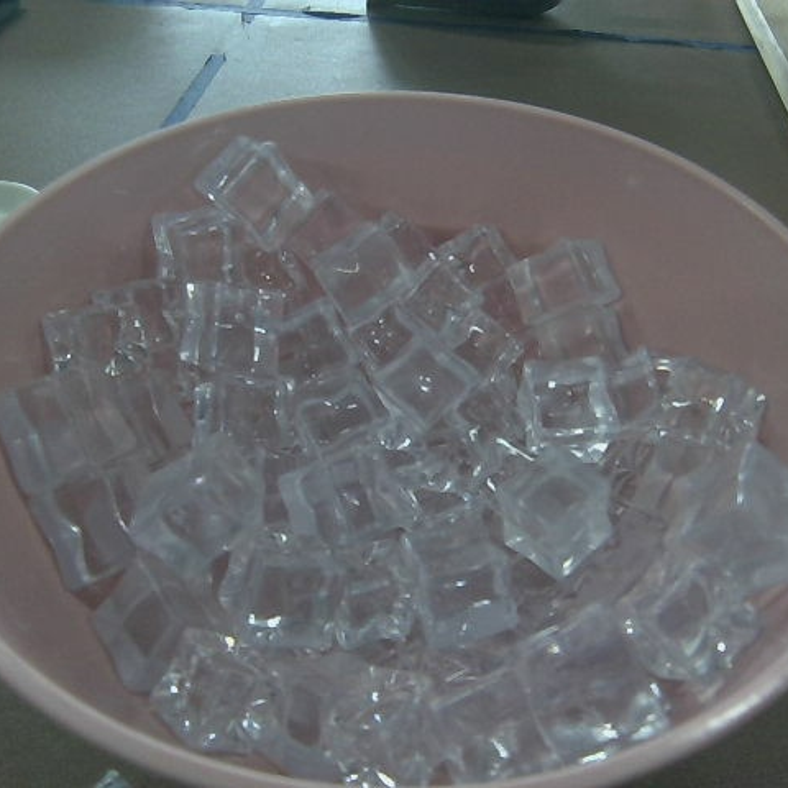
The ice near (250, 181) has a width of 1.2 inches.
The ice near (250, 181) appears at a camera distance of 8.9 inches.
